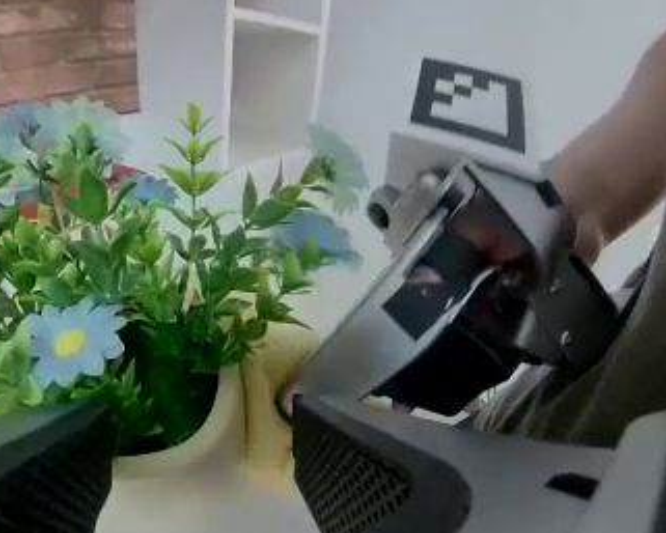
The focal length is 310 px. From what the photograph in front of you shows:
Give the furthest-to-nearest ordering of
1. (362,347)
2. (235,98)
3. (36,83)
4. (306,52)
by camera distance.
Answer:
(235,98) → (306,52) → (36,83) → (362,347)

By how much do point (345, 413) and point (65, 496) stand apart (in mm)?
75

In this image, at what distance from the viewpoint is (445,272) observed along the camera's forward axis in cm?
13.4

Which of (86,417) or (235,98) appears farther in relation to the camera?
(235,98)

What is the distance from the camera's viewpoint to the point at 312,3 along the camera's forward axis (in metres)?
0.519

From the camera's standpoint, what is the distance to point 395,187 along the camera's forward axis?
18.5 centimetres

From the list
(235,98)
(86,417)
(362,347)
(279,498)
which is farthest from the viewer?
(235,98)

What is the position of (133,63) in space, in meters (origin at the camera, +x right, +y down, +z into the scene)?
(-0.379, -0.436, 0.482)

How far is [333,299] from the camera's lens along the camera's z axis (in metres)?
0.309

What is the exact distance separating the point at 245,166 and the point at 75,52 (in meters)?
0.398

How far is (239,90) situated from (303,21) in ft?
0.738

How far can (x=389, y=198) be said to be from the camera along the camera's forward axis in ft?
0.610

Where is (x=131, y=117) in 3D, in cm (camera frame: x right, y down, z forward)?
(-36.5, -29.5, 47.3)

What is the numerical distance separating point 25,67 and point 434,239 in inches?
25.07

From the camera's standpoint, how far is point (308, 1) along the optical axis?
20.39 inches

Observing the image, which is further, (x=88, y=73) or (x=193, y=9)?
(x=88, y=73)

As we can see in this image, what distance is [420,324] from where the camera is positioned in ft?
0.417

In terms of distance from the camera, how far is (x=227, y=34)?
0.349 meters

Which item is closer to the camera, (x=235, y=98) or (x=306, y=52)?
(x=306, y=52)

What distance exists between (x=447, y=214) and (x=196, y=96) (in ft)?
1.458

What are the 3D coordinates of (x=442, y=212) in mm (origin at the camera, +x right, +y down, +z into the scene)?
(46, -22, 136)

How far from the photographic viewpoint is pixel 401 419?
8.0 cm

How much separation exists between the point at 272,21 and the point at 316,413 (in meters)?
0.533
